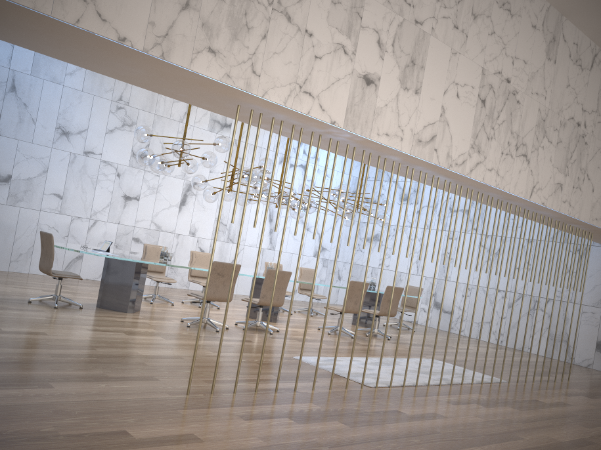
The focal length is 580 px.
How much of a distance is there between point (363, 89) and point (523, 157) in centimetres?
301

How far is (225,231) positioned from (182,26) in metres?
10.1

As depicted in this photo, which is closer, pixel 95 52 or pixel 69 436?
pixel 69 436

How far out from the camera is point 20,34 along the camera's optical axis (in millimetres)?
4093

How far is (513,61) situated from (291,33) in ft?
11.5

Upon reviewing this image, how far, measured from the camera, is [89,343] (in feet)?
19.8

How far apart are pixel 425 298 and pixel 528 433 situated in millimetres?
9635

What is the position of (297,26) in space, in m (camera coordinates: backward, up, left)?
(-4.88, 1.65, 0.02)

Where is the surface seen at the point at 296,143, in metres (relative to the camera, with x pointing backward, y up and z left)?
(-15.42, 2.14, 0.11)

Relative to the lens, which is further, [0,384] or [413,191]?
[413,191]

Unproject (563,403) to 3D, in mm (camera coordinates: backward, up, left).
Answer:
(-7469, -2277, -3359)

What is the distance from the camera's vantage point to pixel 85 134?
11.7 m

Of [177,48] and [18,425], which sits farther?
[177,48]

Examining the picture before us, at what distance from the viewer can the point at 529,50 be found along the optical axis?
24.1 ft

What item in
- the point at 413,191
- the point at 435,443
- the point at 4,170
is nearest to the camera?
the point at 435,443

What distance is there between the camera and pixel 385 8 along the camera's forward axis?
5569 mm

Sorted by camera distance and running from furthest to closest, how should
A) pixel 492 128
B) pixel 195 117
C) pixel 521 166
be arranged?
pixel 195 117 > pixel 521 166 > pixel 492 128

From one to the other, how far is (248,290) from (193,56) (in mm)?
10907

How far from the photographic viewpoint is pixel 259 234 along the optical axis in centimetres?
1484

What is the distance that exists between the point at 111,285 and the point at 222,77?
16.6ft

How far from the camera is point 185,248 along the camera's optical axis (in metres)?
13.5

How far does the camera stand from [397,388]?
21.5 feet

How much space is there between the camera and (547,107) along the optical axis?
25.4ft
